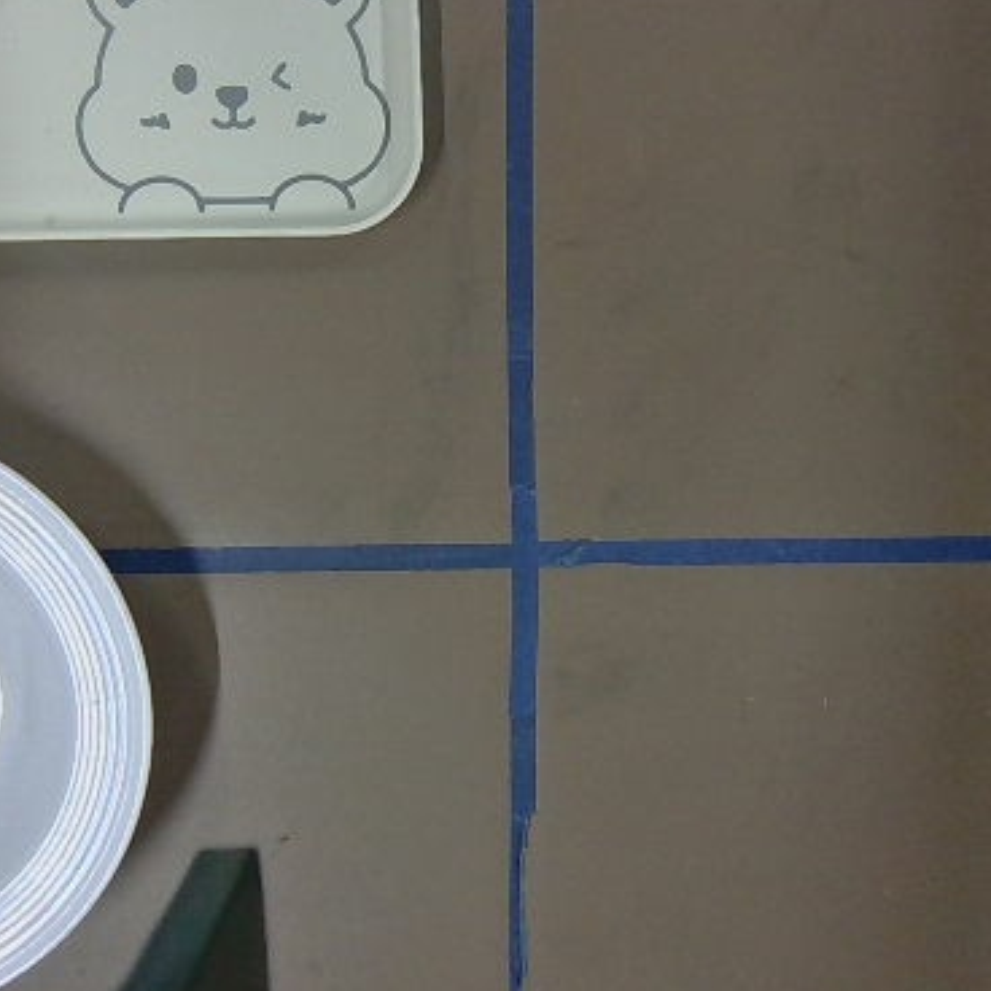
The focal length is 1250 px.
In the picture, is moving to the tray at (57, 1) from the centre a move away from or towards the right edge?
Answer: away from
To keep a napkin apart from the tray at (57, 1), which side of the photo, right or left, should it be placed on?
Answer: right
